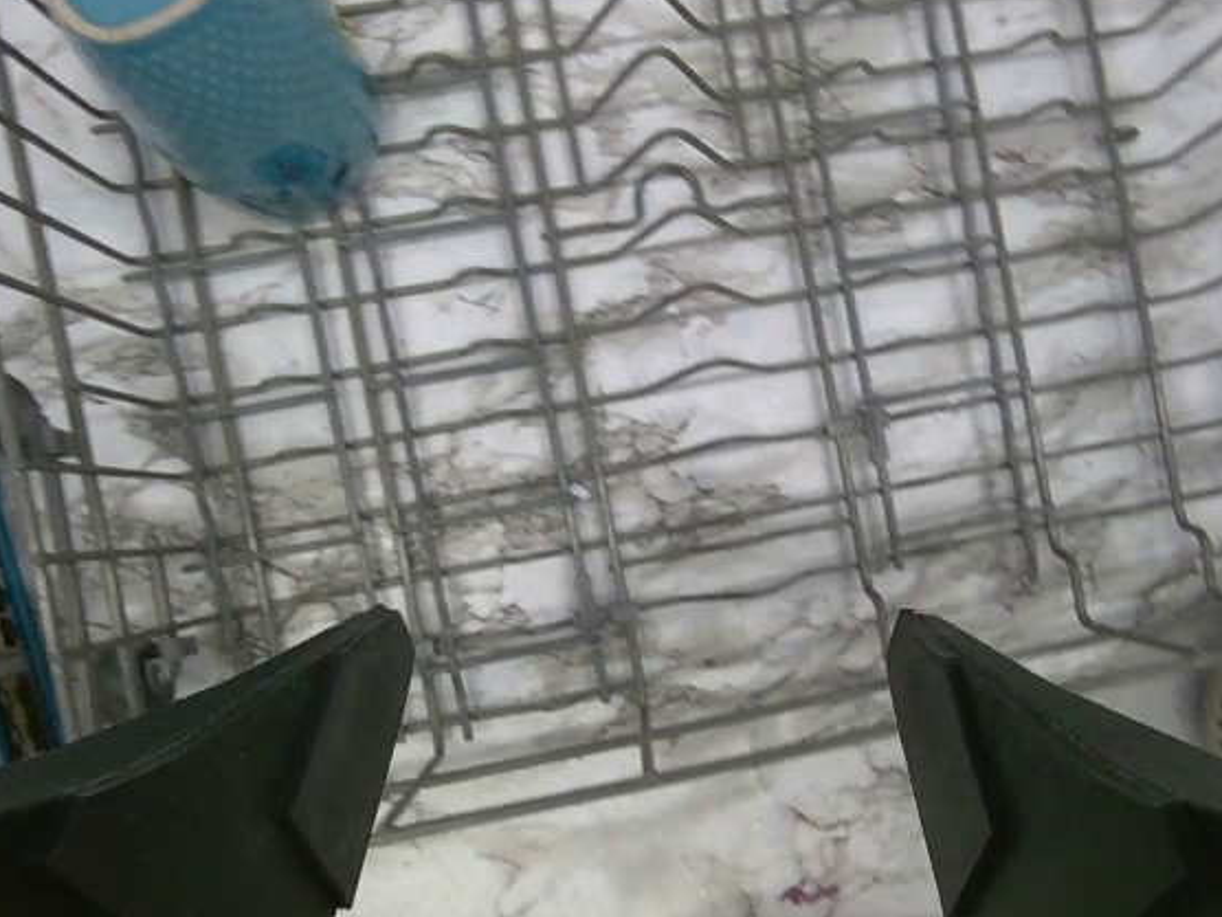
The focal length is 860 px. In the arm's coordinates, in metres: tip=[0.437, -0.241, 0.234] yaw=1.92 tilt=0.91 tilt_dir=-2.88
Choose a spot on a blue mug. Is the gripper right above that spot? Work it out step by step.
Blue mug: at (242, 80)
Where the gripper would land: (611, 586)
Error right in the picture ~ -0.115 m
Error up in the picture ~ 0.158 m
Picture right, in the arm's axes = (cos(yaw), sin(yaw)) = (cos(1.92), sin(1.92)) = (-0.342, 0.940)
Picture up, in the arm's axes = (-sin(yaw), cos(yaw)) = (-0.940, -0.342)
Move = error right * picture right + error up * picture up = -0.115 * (-0.342, 0.940) + 0.158 * (-0.940, -0.342) = (-0.109, -0.162) m
Target = tip + move = (0.437, -0.241) + (-0.109, -0.162) = (0.328, -0.403) m
Length of the move = sqrt((-0.109)**2 + (-0.162)**2) = 0.195 m
Lined up (within 0.02 m)? 0.195 >= 0.02, so no
